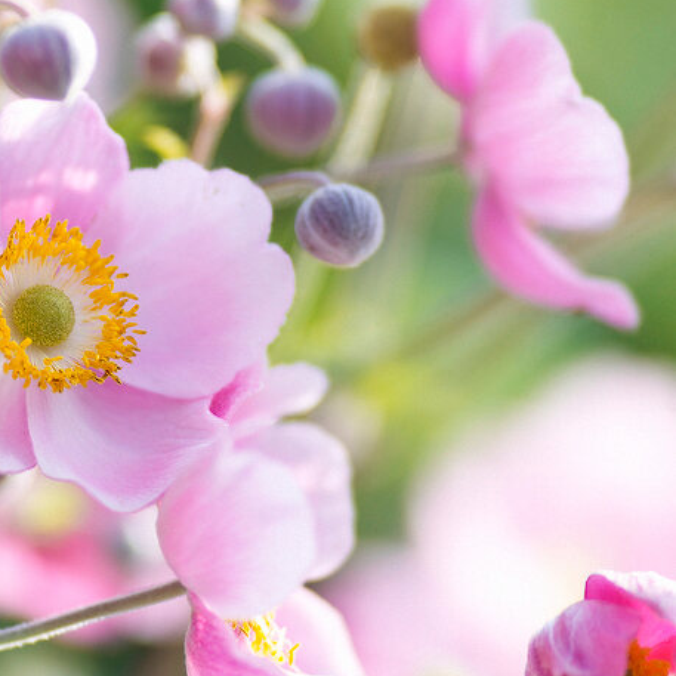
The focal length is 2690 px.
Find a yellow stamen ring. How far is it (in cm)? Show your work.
Position in the image: (53, 308)
Edge pixels: (2, 250), (119, 380)
Span in the image = sqrt((119 - 2)^2 + (380 - 250)^2) = 175 px
Actual span ≈ 2.4 cm
Depth = focal length * actual span / span in the image = 2690 * 2.4 / 175 = 36.9 cm
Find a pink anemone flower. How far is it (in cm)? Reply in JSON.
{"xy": [522, 122], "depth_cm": 37.6}
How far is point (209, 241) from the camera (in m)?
0.34
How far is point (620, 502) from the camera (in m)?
0.55
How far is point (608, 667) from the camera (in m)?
0.32
